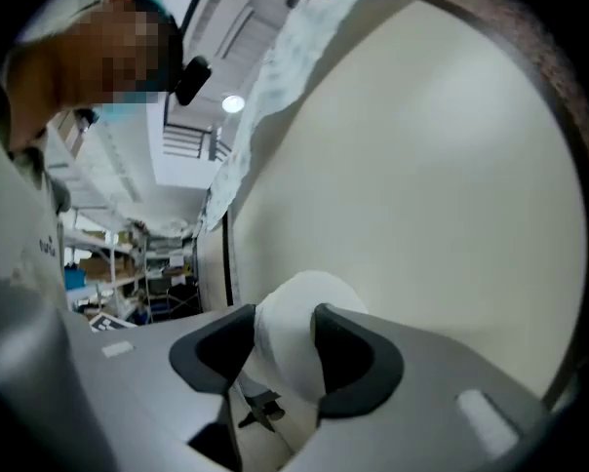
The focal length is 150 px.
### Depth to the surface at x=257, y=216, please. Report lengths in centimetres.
34.5

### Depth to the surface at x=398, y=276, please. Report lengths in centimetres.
9.1

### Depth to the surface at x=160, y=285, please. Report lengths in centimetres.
236.7

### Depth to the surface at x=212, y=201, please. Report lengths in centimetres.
95.7

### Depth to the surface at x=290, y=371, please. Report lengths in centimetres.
7.2

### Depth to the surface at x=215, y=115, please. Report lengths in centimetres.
296.0

